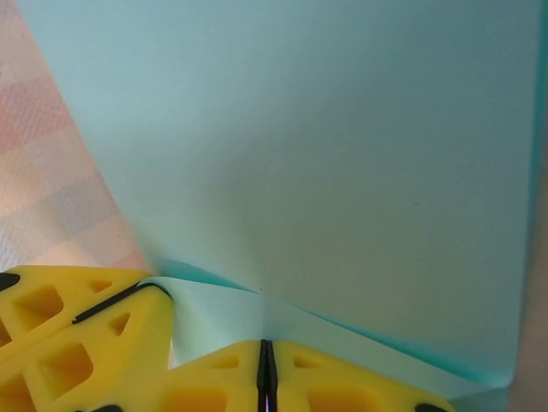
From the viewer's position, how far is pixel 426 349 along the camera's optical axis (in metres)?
0.07

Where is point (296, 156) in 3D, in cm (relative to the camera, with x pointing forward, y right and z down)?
(6.4, 0.3, -0.8)

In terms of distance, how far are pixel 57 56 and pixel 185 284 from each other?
6.1 centimetres

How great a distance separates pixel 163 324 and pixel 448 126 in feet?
0.30

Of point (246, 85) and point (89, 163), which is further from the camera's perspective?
point (89, 163)

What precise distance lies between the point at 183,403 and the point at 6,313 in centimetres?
5.9

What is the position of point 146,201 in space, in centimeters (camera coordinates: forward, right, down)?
(10.1, -3.1, -0.1)

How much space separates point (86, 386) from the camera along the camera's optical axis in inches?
3.54

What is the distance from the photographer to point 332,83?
0.176 feet

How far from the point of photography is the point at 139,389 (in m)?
0.07

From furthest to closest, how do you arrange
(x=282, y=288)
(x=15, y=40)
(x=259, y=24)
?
(x=15, y=40)
(x=282, y=288)
(x=259, y=24)

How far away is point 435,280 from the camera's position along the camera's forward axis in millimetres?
59

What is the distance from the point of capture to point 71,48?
0.09m

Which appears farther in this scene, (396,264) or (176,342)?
(176,342)

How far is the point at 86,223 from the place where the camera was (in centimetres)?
14.2

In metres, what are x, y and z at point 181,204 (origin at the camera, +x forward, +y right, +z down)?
(0.092, -0.021, 0.000)

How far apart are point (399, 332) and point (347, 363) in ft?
0.04

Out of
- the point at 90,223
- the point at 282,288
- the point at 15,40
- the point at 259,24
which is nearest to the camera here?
the point at 259,24

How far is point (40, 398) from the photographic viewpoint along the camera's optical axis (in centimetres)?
8.8

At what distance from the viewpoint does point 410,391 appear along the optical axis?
0.218 ft

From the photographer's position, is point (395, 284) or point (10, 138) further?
point (10, 138)

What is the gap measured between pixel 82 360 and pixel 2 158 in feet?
0.38

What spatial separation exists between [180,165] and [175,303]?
0.156 ft
